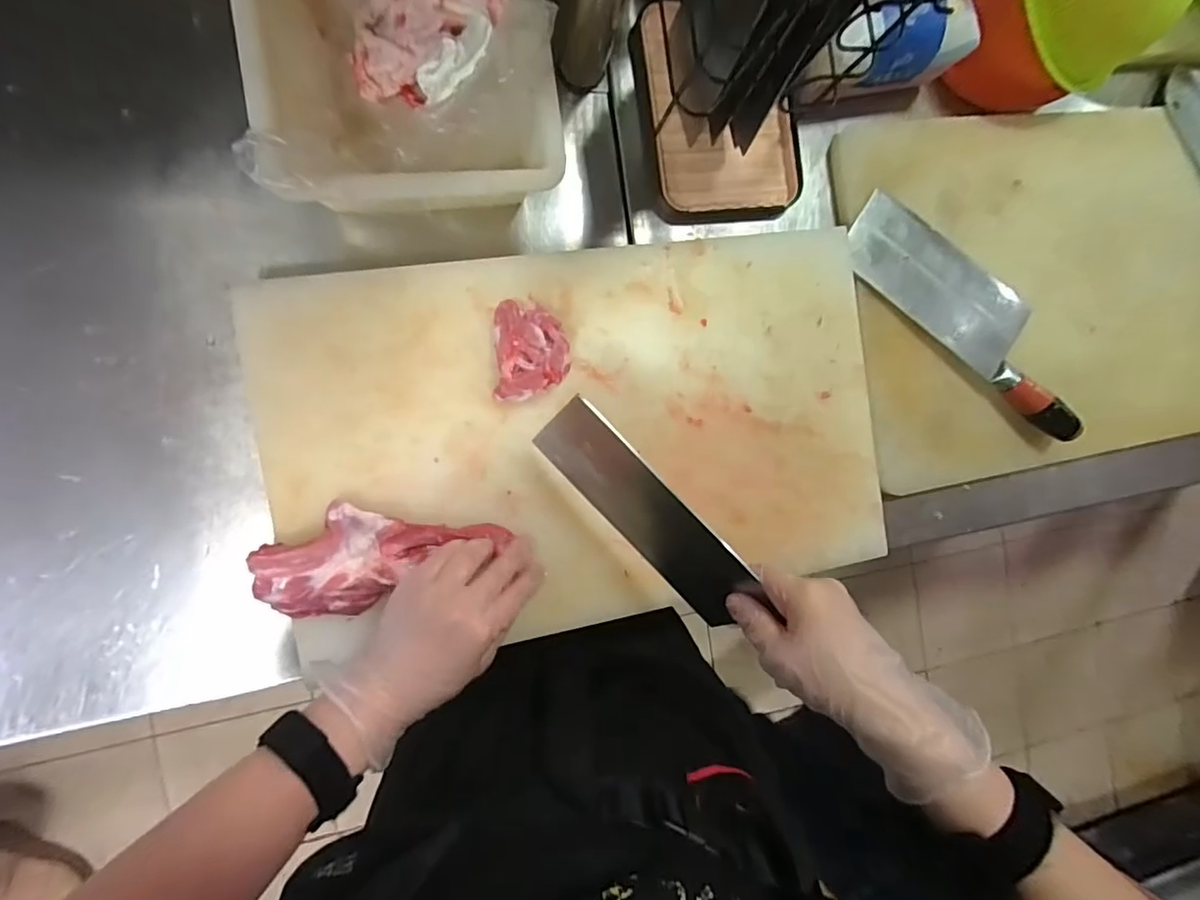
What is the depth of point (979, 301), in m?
0.507
